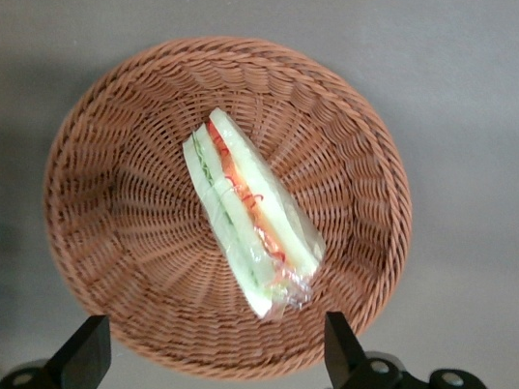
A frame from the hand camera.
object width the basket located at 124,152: 28.9cm
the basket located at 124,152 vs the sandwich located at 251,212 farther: the basket
